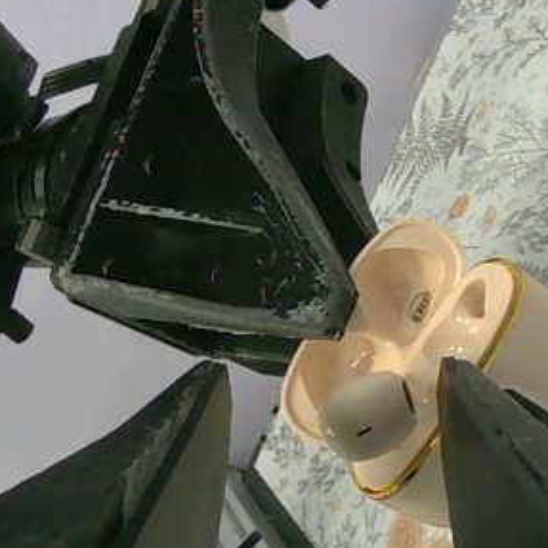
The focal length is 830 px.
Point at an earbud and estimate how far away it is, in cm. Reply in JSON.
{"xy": [365, 417], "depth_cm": 15.6}
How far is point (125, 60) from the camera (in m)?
0.232
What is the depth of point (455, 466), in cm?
12.9
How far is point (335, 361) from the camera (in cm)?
17.5
